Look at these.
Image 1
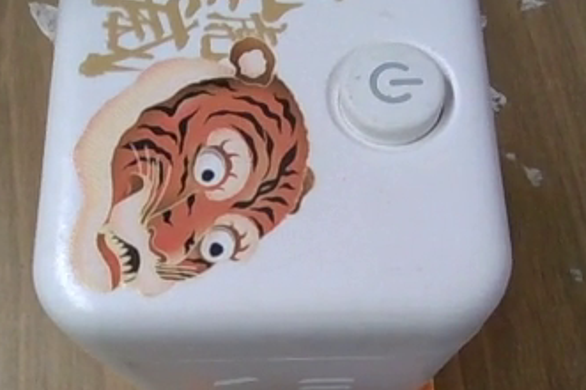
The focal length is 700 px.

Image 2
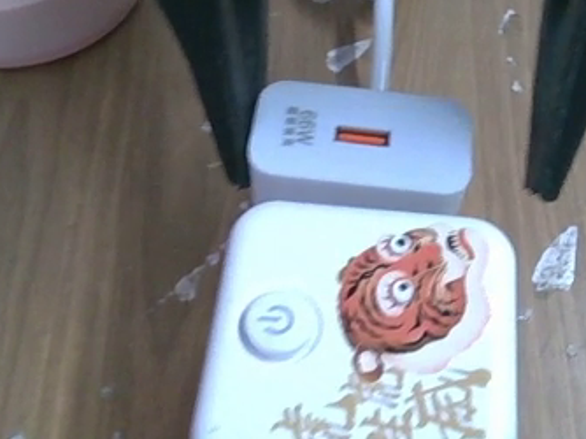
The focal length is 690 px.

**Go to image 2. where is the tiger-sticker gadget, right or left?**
right

